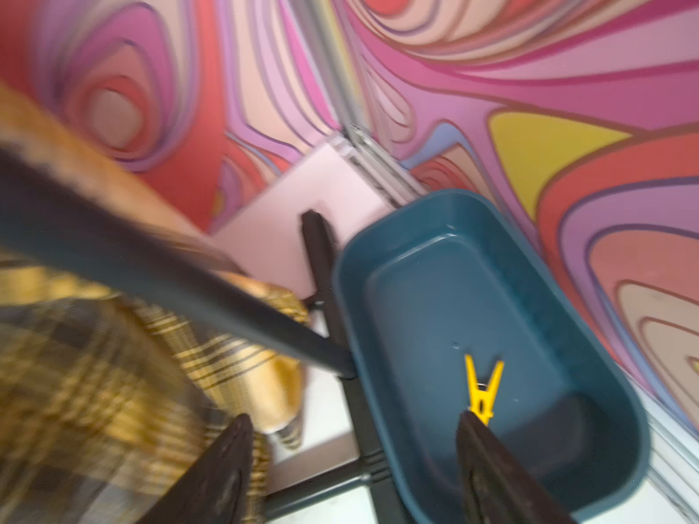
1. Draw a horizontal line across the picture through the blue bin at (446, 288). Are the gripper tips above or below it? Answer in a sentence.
In the picture, the gripper tips are below the blue bin at (446, 288).
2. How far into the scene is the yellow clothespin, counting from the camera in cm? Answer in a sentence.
From where the picture was taken, the yellow clothespin is about 26.1 centimeters away.
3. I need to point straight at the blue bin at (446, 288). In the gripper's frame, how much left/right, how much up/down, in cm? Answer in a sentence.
The gripper should go 9.2 centimeters to the right and 7.6 centimeters down.
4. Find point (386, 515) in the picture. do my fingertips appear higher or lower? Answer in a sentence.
The fingertips are higher in the picture.
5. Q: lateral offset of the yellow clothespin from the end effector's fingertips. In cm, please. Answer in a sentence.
Compared with the fingertips, the yellow clothespin sits off to the side by 11.1 centimeters to the right.
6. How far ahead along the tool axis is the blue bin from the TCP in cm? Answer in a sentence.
The along-axis distance from the fingertips to the blue bin works out to 20.8 centimeters.
